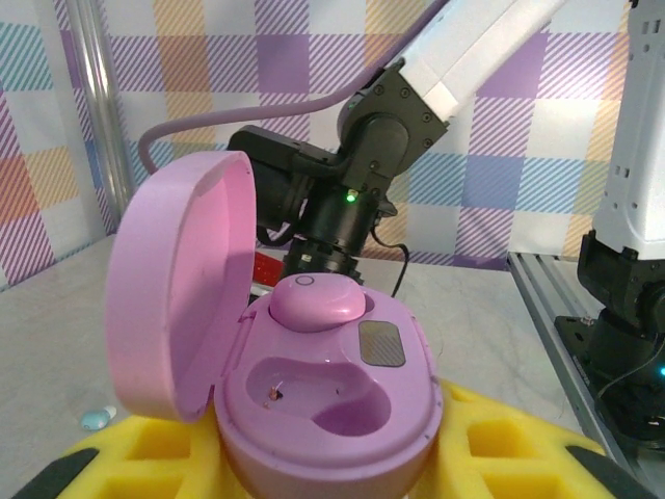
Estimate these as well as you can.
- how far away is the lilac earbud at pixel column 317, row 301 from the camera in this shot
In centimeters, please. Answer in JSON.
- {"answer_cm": 8.2}
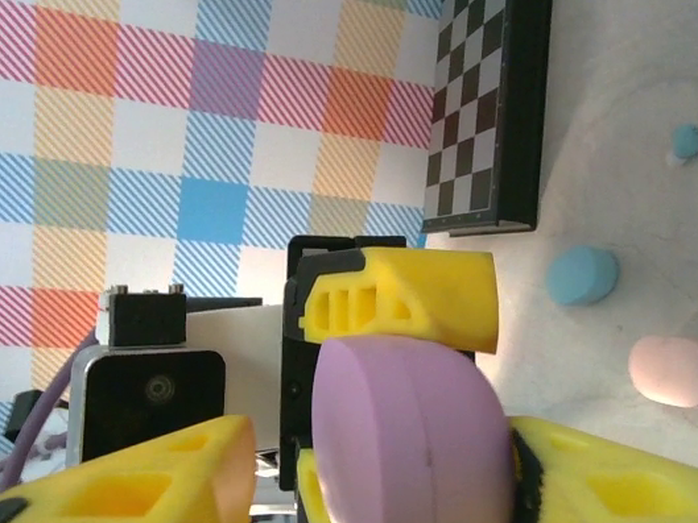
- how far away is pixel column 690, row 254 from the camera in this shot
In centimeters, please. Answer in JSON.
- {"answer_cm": 31.9}
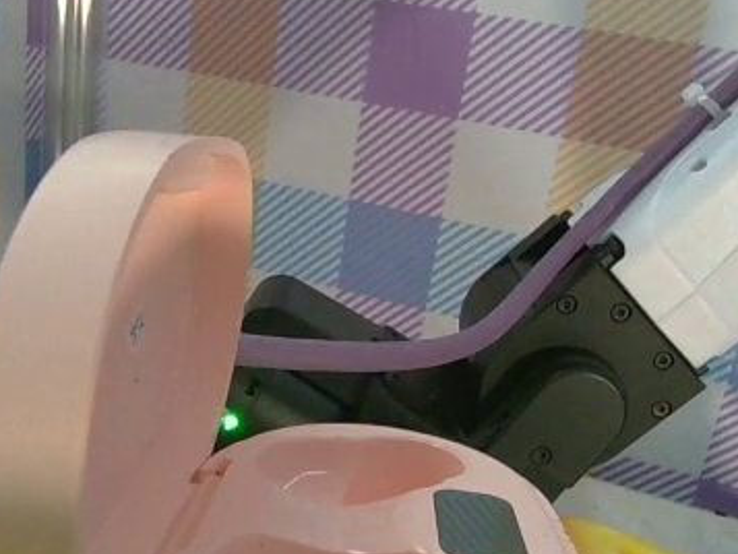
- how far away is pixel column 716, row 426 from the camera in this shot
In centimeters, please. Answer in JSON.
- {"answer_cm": 68.7}
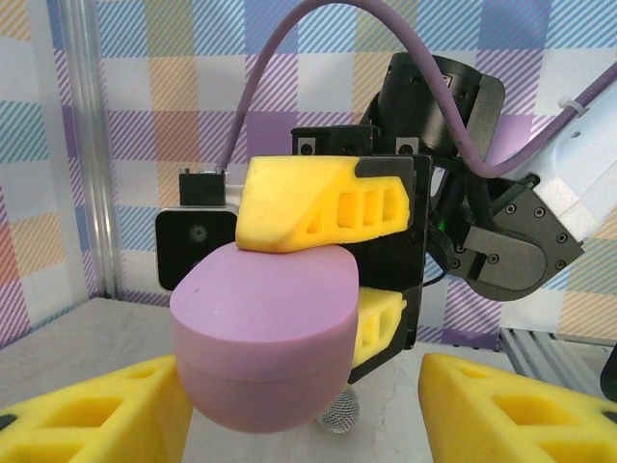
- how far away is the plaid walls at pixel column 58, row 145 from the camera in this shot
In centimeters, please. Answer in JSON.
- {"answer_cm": 63.9}
